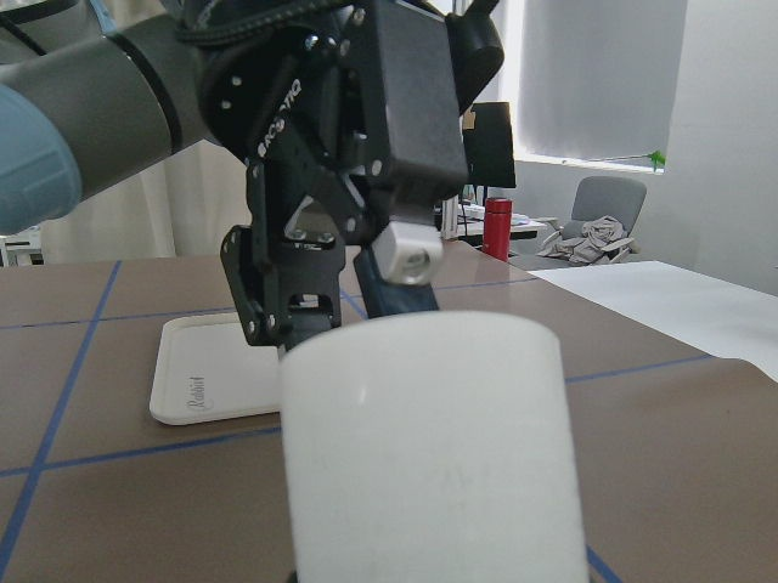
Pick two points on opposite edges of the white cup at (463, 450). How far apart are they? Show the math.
Real size ≈ 7.1 cm
Endpoints: (287, 469), (571, 440)
Size in the image = √((571 - 287)² + (469 - 440)²) = 285 px
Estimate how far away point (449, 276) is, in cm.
112.7
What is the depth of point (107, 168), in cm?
29.5
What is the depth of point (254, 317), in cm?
27.8
